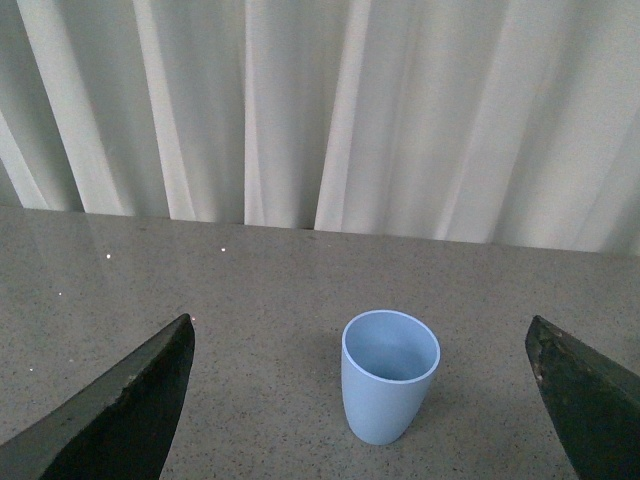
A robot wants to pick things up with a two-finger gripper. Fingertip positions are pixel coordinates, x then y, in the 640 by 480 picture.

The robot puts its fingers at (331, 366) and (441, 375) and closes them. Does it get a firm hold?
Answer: Yes

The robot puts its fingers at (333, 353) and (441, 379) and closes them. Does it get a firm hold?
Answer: Yes

